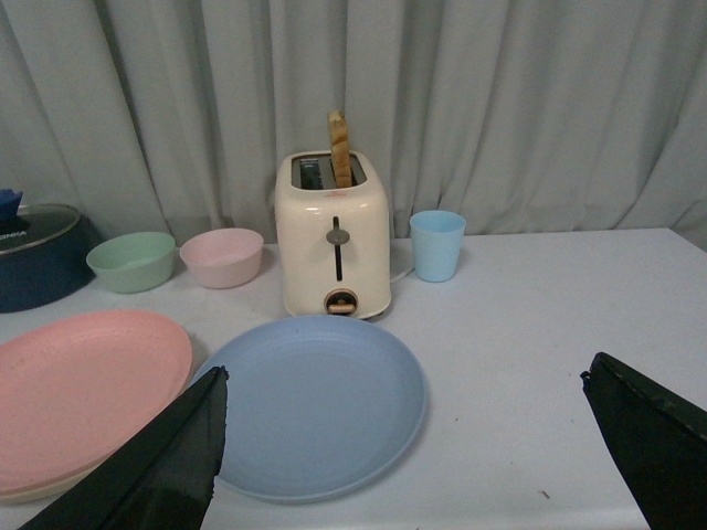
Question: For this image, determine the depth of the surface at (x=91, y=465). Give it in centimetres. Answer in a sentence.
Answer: Along the camera's viewing axis, the surface at (x=91, y=465) is 36.9 centimetres out.

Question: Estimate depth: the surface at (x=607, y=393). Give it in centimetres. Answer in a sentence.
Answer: The surface at (x=607, y=393) appears at a camera distance of 9.1 centimetres.

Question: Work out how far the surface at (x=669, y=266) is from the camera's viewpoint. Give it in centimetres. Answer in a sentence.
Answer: From the viewpoint of this photo, the surface at (x=669, y=266) is 65.1 centimetres away.

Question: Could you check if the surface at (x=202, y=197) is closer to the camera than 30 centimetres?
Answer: no

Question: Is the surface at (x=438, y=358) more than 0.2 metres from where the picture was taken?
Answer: yes

